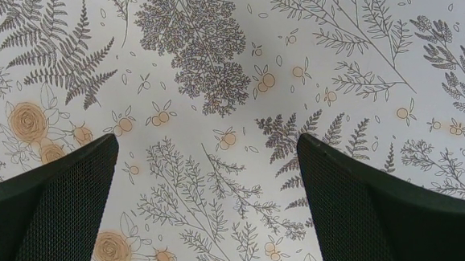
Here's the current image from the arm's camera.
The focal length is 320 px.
What's the camera depth reading for the flowery cloth at [204, 32]? (in m) Reply in plain English.
Its depth is about 0.263 meters.
teleop check: sideways distance from claw to the flowery cloth at [204, 32]? (in m) Reply in plain English.
Looks like 0.003 meters to the left.
